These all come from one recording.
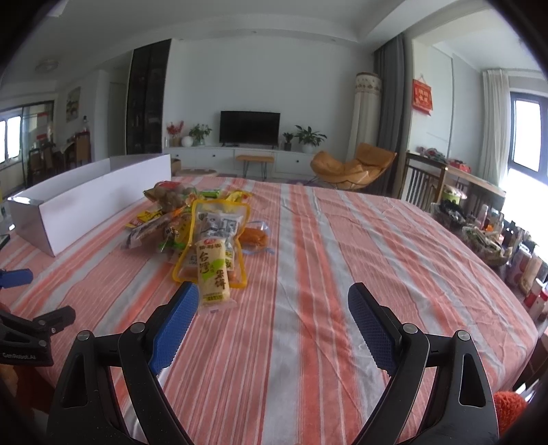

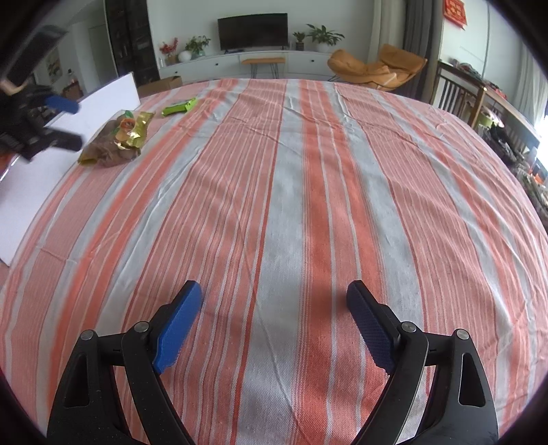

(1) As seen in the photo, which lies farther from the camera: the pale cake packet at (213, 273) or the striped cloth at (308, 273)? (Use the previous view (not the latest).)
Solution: striped cloth
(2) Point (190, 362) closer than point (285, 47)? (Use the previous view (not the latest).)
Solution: yes
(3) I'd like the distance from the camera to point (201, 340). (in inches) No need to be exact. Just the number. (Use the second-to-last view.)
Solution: 7
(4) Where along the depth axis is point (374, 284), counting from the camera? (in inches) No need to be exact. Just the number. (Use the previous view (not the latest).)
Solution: 10
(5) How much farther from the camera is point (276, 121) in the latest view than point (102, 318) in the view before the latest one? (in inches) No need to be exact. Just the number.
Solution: 3
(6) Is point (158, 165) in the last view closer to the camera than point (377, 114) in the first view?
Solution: yes
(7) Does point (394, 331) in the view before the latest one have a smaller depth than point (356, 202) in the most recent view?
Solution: yes
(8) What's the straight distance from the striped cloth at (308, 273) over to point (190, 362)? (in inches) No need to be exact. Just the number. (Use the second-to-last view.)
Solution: 7
